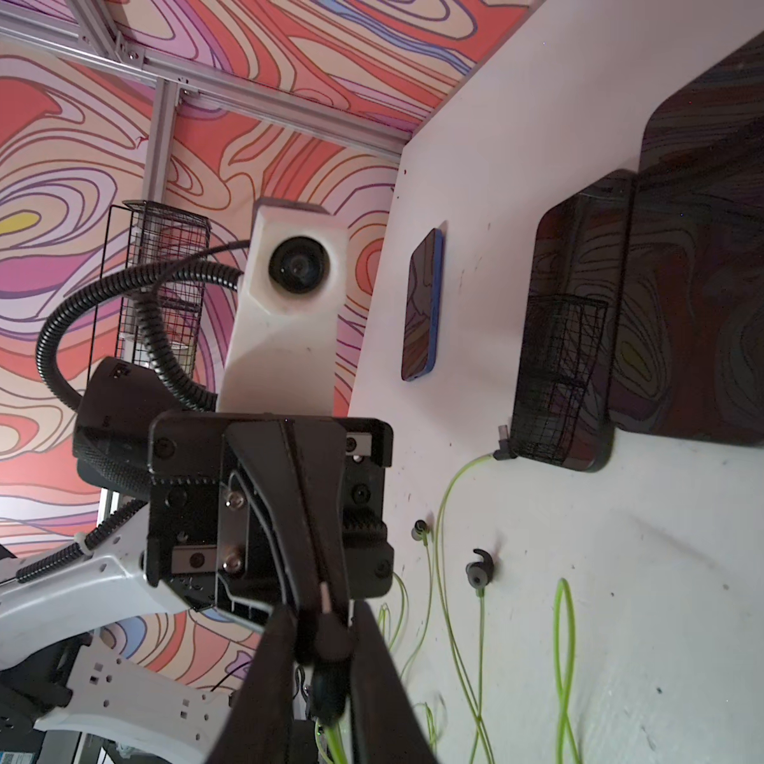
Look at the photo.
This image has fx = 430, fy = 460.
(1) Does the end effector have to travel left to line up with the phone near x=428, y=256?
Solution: No
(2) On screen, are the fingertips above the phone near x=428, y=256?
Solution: No.
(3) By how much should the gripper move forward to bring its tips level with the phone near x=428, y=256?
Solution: It's 41.3 cm.
